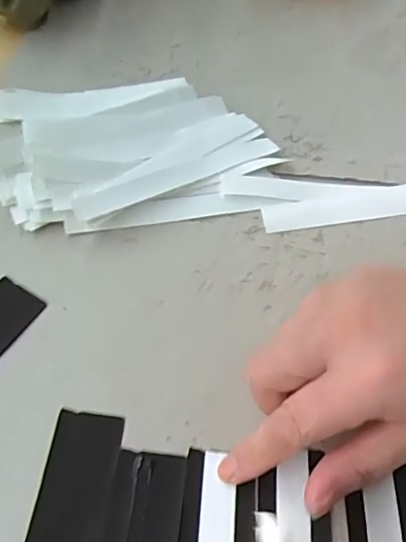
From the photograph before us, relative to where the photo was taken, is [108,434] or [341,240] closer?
[108,434]

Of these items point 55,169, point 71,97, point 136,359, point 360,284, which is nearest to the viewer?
point 360,284

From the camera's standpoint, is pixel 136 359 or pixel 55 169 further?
pixel 55 169

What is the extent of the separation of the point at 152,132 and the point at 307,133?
11.2 cm

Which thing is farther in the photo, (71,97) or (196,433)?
(71,97)

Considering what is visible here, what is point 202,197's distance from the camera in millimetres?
329

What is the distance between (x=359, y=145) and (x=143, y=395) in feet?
0.75

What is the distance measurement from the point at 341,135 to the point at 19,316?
0.25 meters

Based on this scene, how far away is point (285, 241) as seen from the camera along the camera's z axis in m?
0.32

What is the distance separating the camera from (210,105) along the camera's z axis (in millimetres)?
363

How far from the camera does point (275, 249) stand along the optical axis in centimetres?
31.5

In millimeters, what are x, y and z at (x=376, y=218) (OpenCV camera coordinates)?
(110, -33, 330)

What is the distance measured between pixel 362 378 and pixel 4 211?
0.757 feet

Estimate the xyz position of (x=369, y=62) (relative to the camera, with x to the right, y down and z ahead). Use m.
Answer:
(0.138, -0.173, 0.429)

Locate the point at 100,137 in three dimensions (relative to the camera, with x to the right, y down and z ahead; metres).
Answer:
(-0.063, -0.082, 0.325)

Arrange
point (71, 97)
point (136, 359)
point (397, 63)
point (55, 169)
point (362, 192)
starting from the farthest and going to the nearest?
point (397, 63) → point (71, 97) → point (362, 192) → point (55, 169) → point (136, 359)

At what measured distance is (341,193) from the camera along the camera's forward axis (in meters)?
0.34

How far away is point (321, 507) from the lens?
0.22 metres

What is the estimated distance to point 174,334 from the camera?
28.4 cm

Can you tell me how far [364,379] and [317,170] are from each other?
179mm

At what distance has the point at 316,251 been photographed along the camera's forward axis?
0.32 meters

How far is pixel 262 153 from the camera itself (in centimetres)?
34.7

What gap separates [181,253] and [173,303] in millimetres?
34
